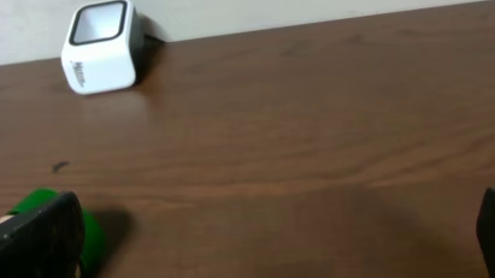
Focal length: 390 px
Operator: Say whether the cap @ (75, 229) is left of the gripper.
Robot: yes
